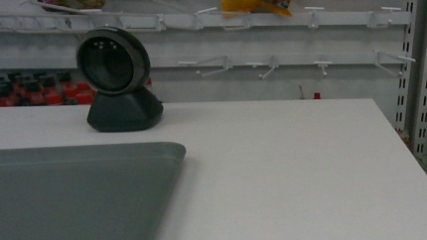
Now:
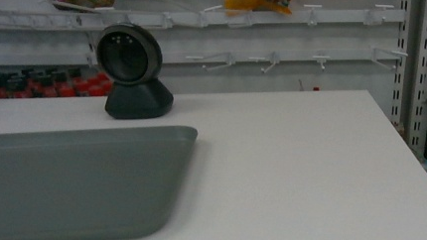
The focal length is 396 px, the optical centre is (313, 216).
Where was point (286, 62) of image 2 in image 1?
[286, 67]
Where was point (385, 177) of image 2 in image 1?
[397, 204]
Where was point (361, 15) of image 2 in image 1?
[365, 17]
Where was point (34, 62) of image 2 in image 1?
[21, 66]
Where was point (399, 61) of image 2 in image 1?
[404, 66]
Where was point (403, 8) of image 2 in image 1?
[409, 10]
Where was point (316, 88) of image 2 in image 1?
[317, 95]
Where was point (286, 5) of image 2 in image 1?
[286, 7]
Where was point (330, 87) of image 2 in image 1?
[332, 94]
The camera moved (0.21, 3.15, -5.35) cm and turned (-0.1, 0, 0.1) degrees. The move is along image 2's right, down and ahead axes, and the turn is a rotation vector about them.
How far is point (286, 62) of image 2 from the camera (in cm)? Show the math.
Match in image 1: (286, 67)
Lens distortion: small
Corrected for the turn = (286, 67) rotated by (0.1, 0, -0.1) degrees = (286, 66)
Parallax in y = 66 - 62 = 4 px, too small to triangulate
Depth by eye ≈ 119.3 cm
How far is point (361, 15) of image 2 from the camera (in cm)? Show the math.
Match in image 1: (365, 17)
Lens distortion: small
Corrected for the turn = (365, 17) rotated by (0.1, 0, -0.1) degrees = (365, 16)
Parallax in x = 365 - 361 = 4 px, too small to triangulate
Depth by eye ≈ 111.9 cm
